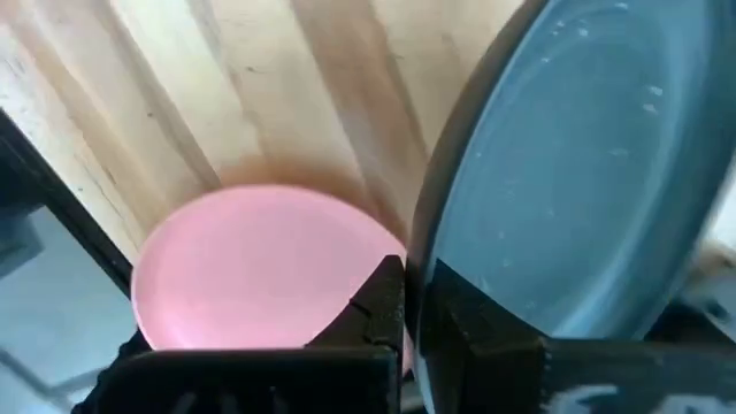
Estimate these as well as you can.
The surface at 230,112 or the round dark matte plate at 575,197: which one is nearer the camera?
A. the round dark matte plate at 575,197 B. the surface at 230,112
A.
